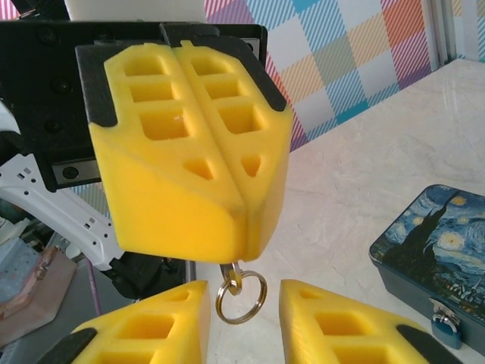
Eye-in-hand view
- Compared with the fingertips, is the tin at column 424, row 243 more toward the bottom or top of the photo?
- Top.
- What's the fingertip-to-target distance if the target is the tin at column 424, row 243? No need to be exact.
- 29 cm.
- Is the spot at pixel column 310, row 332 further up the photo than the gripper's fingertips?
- No.
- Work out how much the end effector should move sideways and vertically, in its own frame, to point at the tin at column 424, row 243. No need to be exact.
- 19 cm right and 12 cm down.
